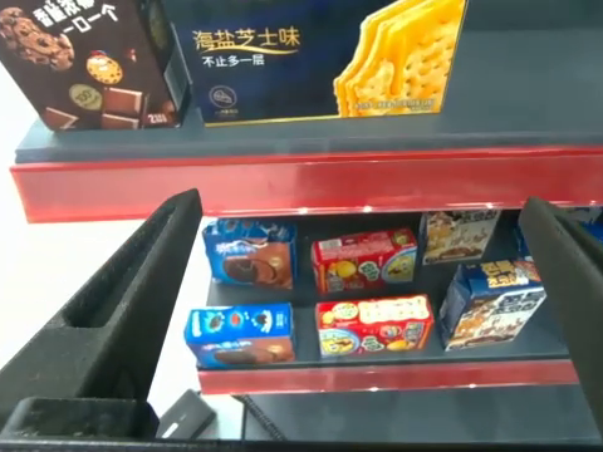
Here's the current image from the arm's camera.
**Question:** Of the two, the surface at <327, 271> and the surface at <483, 104>, which is closest to the camera? Return JSON.
**Answer:** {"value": "surface at <483, 104>"}

**Question:** Tell me the distance from the viewpoint to the surface at <457, 333>. Give it in millimeters. Return JSON.
**Answer:** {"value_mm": 505}

**Question:** What's the camera depth reading for the surface at <248, 79>? Give it in millimeters. Return JSON.
**Answer:** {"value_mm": 229}

**Question:** How far is the surface at <101, 347> from me, looking through this camera? Give it in millimeters. Return JSON.
**Answer:** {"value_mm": 77}

**Question:** distance the surface at <327, 271> and the surface at <483, 104>
Give it in millimeters. Return JSON.
**Answer:** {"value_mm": 352}

